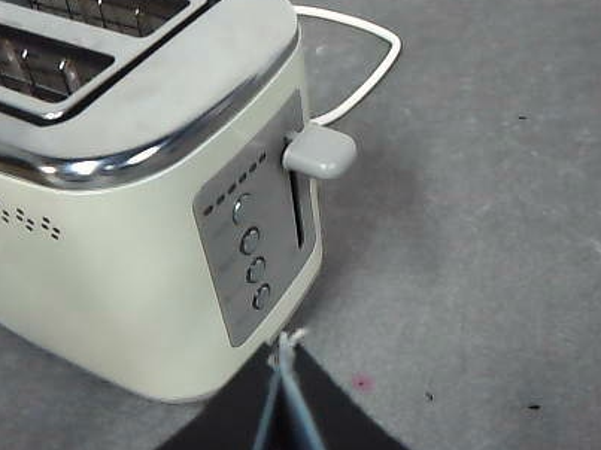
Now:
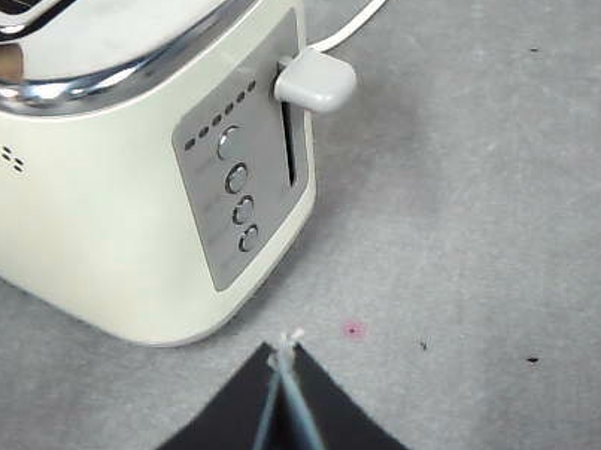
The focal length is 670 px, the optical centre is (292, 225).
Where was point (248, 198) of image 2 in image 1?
[260, 259]
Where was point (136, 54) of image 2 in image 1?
[161, 134]
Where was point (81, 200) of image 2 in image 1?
[111, 263]
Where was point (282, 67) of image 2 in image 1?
[289, 141]
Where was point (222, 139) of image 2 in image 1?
[237, 205]
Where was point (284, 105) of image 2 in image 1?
[291, 173]
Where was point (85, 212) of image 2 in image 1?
[115, 274]
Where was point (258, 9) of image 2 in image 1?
[267, 91]
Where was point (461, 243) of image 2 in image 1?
[462, 298]
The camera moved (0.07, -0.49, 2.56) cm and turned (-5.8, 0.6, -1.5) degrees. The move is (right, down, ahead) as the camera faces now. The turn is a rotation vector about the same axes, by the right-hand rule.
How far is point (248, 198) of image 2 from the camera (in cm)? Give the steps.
Same point in image 1: (260, 259)
Lens distortion: small
With the camera's turn undone = (260, 259) rotated by (5.8, -0.6, 1.5) degrees = (253, 190)
Shift in y = 190 - 198 = -8 px, too small to triangulate
Depth ~ 29.8 cm
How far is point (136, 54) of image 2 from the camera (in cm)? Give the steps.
Same point in image 1: (161, 134)
Lens distortion: small
With the camera's turn undone = (161, 134) rotated by (5.8, -0.6, 1.5) degrees = (154, 60)
Shift in x = 154 - 136 = 18 px
Pixels from centre = 154 - 292 = -138 px
Depth = (focal length * move right - pixels from centre * move ahead) / shift = (670 * 0.07 - (-138) * 2.56) / 18 = (46.9 - (-353.28)) / 18 = 400.18 / 18 = 22.2 cm
